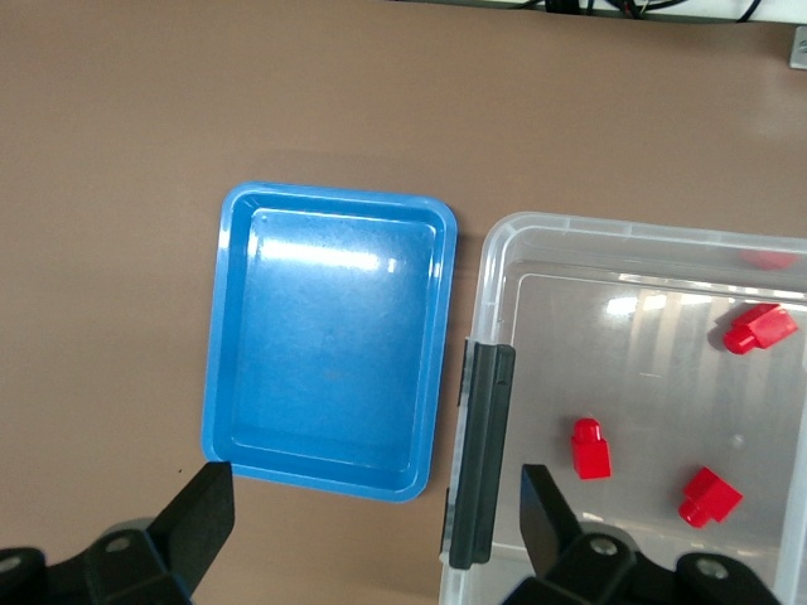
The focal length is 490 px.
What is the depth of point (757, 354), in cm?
50.7
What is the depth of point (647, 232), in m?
0.35
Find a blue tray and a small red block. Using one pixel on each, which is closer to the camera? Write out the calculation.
Blue tray: at (332, 289), depth ≈ 56.1 cm
Small red block: at (766, 324), depth ≈ 47.5 cm
Compare the depths: 47.5 < 56.1
Answer: small red block
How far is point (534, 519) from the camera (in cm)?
13.3
